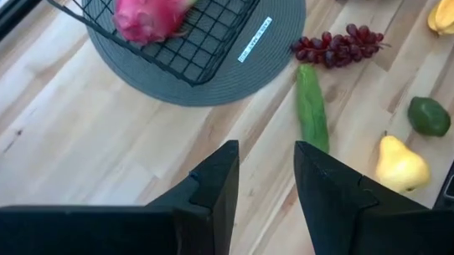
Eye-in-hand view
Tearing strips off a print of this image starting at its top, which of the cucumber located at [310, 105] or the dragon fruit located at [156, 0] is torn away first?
the dragon fruit

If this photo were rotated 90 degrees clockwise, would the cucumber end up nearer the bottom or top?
bottom

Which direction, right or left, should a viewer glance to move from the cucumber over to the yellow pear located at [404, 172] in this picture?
right

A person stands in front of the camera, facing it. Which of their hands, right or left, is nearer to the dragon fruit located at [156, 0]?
right

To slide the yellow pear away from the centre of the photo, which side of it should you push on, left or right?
left

